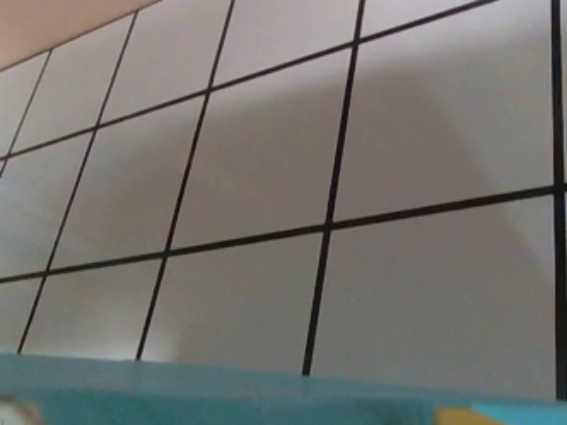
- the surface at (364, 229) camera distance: 10.8 inches
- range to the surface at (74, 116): 18.8 inches
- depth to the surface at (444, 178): 10.2 inches
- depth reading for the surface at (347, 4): 13.6 inches
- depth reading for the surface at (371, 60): 12.5 inches
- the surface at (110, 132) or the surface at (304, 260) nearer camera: the surface at (304, 260)
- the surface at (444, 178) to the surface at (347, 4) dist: 5.2 inches
